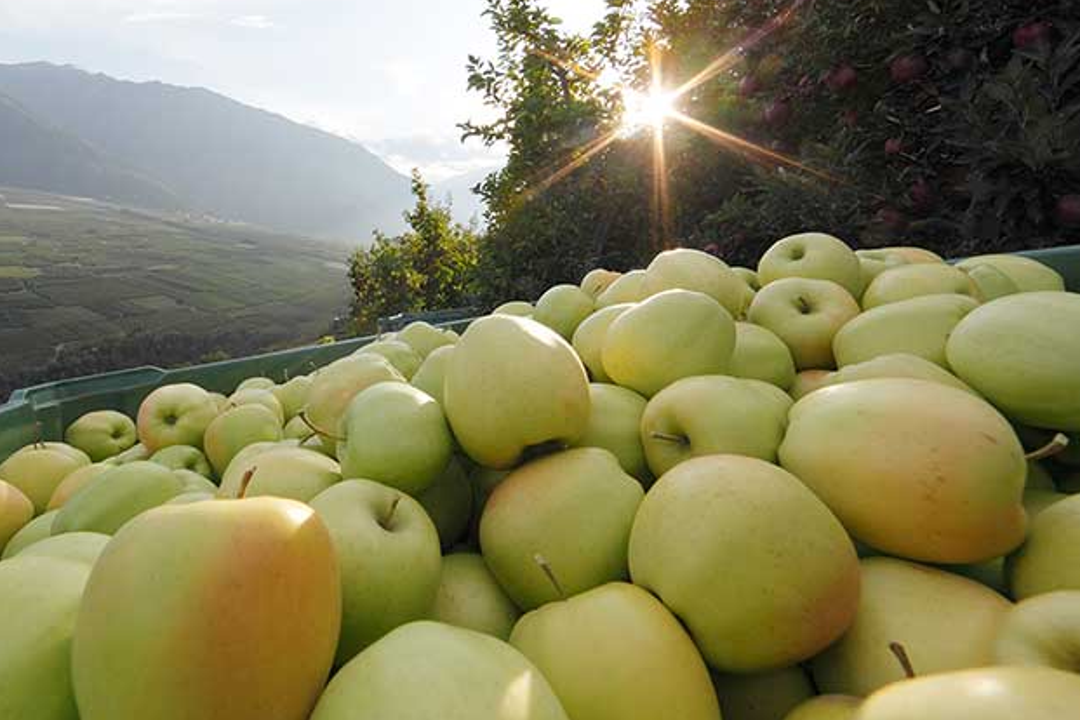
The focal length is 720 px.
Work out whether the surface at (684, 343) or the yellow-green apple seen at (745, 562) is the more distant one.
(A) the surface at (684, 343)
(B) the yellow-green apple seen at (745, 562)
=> A
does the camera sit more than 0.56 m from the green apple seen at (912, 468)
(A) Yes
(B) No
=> B
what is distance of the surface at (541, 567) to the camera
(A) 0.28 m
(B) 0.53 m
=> A
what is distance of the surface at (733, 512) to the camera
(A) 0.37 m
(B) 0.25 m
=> B
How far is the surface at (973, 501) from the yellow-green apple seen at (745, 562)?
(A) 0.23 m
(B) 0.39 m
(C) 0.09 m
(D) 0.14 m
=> C
